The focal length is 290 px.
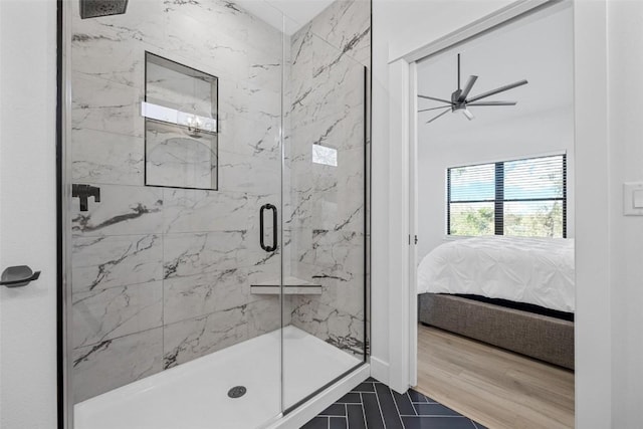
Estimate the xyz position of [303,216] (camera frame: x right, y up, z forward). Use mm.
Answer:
(-137, -16, 2266)

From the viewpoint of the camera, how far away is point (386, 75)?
6.23 feet

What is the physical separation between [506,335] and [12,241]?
2847 millimetres

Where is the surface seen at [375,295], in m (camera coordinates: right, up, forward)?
(0.37, -0.56, 1.99)

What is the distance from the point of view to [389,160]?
1868 mm

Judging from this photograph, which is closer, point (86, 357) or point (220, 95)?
point (86, 357)

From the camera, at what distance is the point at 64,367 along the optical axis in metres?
0.91

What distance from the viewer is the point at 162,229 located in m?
1.92

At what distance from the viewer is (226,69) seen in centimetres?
223

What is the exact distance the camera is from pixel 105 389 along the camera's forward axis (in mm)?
1675

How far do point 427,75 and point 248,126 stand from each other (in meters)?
2.33

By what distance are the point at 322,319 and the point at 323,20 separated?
7.96ft

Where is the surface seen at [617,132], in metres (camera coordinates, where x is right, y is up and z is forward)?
(1.14, 0.32, 1.12)

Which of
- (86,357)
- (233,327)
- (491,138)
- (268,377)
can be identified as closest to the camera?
(86,357)

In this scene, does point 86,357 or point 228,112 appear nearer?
point 86,357

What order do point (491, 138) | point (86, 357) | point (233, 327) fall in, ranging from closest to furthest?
point (86, 357), point (233, 327), point (491, 138)

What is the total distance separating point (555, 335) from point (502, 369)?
430 millimetres

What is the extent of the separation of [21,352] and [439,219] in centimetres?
581

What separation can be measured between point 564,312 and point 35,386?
2.86 meters

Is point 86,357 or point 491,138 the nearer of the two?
point 86,357

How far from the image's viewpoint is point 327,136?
7.06 ft

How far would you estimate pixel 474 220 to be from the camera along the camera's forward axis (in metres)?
5.27

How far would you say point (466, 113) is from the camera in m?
3.50
